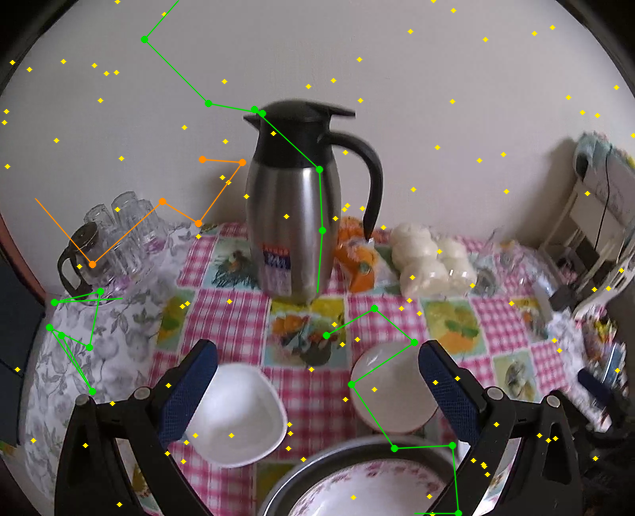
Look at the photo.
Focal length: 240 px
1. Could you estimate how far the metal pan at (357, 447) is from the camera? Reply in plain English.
The range from the camera to the metal pan at (357, 447) is 191 mm.
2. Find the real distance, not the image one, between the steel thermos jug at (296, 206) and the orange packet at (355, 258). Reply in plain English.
The steel thermos jug at (296, 206) and the orange packet at (355, 258) sit about 158 mm from each other.
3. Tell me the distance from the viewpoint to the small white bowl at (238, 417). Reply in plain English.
The small white bowl at (238, 417) appears at a camera distance of 250 mm.
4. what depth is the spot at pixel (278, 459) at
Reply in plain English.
The distance from the camera to the spot at pixel (278, 459) comes out to 225 mm.
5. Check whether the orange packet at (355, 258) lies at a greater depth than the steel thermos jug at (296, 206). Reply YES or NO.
YES
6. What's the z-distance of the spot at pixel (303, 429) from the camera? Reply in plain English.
The scene depth at the spot at pixel (303, 429) is 253 mm.
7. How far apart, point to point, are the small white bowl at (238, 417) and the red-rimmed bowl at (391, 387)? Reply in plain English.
The distance from the small white bowl at (238, 417) to the red-rimmed bowl at (391, 387) is 190 mm.
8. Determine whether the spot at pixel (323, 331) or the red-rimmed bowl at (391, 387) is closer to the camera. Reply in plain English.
Of the two, the spot at pixel (323, 331) and the red-rimmed bowl at (391, 387), the one nearest the camera is the red-rimmed bowl at (391, 387).
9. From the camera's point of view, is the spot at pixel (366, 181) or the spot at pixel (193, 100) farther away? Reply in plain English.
Comparing the spot at pixel (366, 181) and the spot at pixel (193, 100), the more distant object is the spot at pixel (366, 181).
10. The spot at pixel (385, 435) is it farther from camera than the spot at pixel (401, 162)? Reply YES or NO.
NO
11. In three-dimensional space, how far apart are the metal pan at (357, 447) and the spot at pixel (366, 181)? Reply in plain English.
The distance of the metal pan at (357, 447) from the spot at pixel (366, 181) is about 431 mm.
